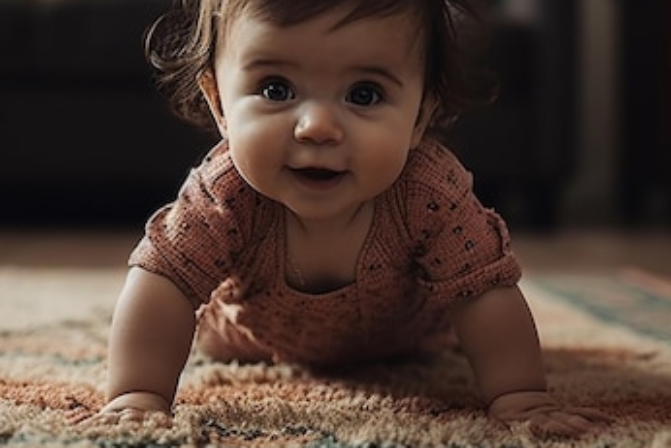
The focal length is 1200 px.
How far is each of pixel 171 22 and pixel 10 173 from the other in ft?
4.81

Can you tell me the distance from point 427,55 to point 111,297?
687 millimetres

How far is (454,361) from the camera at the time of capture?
987 millimetres

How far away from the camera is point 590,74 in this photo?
3295 mm

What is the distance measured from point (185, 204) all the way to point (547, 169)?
1.62 metres

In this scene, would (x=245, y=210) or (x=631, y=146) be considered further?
(x=631, y=146)

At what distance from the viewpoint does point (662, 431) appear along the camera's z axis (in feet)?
2.22

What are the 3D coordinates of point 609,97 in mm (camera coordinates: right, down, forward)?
(750, -345, 3296)

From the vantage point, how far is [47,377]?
33.8 inches

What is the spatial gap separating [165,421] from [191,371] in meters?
0.23

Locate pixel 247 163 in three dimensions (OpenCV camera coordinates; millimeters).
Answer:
(-55, -37, 747)

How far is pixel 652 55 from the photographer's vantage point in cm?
279

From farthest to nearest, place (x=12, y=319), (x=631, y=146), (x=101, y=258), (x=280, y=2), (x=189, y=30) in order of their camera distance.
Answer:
(x=631, y=146) → (x=101, y=258) → (x=12, y=319) → (x=189, y=30) → (x=280, y=2)

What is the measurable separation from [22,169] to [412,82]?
65.5 inches

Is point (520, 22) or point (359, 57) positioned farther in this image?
point (520, 22)

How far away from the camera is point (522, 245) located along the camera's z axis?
7.16 feet

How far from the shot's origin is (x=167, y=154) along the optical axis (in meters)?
2.30

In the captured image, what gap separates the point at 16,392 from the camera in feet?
2.55

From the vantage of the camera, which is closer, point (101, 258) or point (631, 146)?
point (101, 258)

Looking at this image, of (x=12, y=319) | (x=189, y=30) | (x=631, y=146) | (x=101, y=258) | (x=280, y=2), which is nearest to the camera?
(x=280, y=2)

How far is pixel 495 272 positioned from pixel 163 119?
1565mm

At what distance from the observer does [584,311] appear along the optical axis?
128 centimetres

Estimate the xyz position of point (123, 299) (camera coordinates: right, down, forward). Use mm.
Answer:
(-137, 49, 778)
